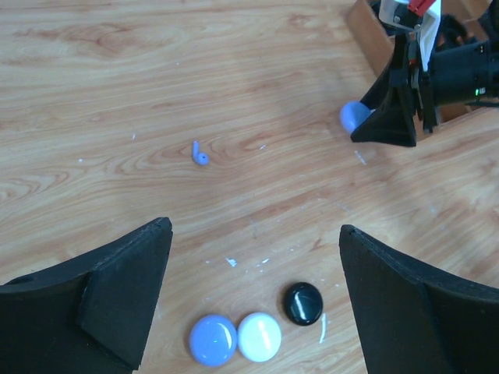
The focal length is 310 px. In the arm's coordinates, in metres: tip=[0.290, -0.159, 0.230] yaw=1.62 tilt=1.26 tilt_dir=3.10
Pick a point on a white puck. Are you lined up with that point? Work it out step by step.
White puck: at (259, 337)
Spot straight below the gripper: (197, 272)
Offset right in the picture ≈ 0.070 m
Offset up in the picture ≈ -0.066 m
Picture right, in the arm's axes = (cos(yaw), sin(yaw)) = (cos(1.62), sin(1.62)) = (-0.049, 0.999)
Picture up, in the arm's axes = (-sin(yaw), cos(yaw)) = (-0.999, -0.049)
Move = offset right × picture right + offset up × picture up = 0.070 × (-0.049, 0.999) + (-0.066) × (-0.999, -0.049) = (0.063, 0.073) m
Target = tip + move = (0.290, -0.159) + (0.063, 0.073) = (0.353, -0.086) m
Length of the move = √(0.063² + 0.073²) = 0.096 m
Lined up (within 0.02 m)? 0.096 ≥ 0.02, so no
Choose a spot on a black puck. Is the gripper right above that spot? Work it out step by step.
Black puck: at (303, 302)
Spot straight below the gripper: (197, 272)
Offset right in the picture ≈ 0.122 m
Offset up in the picture ≈ -0.028 m
Picture right, in the arm's axes = (cos(yaw), sin(yaw)) = (cos(1.62), sin(1.62)) = (-0.049, 0.999)
Picture up, in the arm's axes = (-sin(yaw), cos(yaw)) = (-0.999, -0.049)
Move = offset right × picture right + offset up × picture up = 0.122 × (-0.049, 0.999) + (-0.028) × (-0.999, -0.049) = (0.022, 0.123) m
Target = tip + move = (0.290, -0.159) + (0.022, 0.123) = (0.312, -0.036) m
Length of the move = √(0.022² + 0.123²) = 0.125 m
Lined up (within 0.02 m)? 0.125 ≥ 0.02, so no
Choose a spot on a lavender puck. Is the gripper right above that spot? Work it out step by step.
Lavender puck: at (212, 340)
Spot straight below the gripper: (197, 272)
Offset right in the picture ≈ 0.020 m
Offset up in the picture ≈ -0.068 m
Picture right, in the arm's axes = (cos(yaw), sin(yaw)) = (cos(1.62), sin(1.62)) = (-0.049, 0.999)
Picture up, in the arm's axes = (-sin(yaw), cos(yaw)) = (-0.999, -0.049)
Move = offset right × picture right + offset up × picture up = 0.020 × (-0.049, 0.999) + (-0.068) × (-0.999, -0.049) = (0.067, 0.023) m
Target = tip + move = (0.290, -0.159) + (0.067, 0.023) = (0.357, -0.136) m
Length of the move = √(0.067² + 0.023²) = 0.071 m
Lined up (within 0.02 m)? 0.071 ≥ 0.02, so no
